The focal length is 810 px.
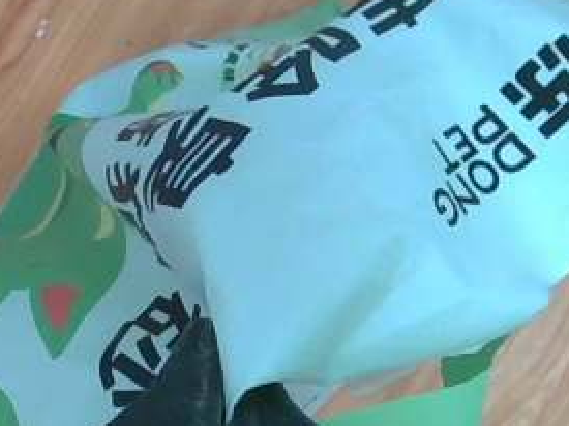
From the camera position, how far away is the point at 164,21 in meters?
0.371

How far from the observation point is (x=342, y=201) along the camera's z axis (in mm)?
126

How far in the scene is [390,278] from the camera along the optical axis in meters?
0.122

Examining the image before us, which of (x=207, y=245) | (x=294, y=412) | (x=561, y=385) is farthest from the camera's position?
(x=561, y=385)

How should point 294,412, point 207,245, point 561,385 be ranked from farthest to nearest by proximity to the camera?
point 561,385 > point 207,245 > point 294,412

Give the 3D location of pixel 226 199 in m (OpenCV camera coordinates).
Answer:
(-0.009, -0.002, 0.128)

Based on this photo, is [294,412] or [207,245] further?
[207,245]

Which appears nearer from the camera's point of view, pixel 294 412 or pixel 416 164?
pixel 294 412

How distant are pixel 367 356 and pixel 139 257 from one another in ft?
0.234

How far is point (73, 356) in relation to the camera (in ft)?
0.571

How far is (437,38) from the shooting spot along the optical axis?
0.147 m

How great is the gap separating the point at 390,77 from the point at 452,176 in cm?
2.1

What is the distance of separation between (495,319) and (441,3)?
2.35 inches

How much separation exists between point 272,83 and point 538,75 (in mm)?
47

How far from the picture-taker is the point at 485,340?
131 millimetres

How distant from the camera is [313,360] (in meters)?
0.115

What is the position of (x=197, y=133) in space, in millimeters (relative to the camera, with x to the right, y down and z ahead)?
(-15, -14, 141)

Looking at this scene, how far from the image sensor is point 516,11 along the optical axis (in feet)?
0.496

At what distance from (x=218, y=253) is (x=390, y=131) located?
0.118ft

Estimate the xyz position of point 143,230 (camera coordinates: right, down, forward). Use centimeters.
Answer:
(-2.7, 0.3, 15.5)

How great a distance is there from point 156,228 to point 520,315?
6.3cm

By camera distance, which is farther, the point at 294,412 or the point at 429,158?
the point at 429,158

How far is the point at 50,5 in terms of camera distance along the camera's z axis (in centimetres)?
36.7
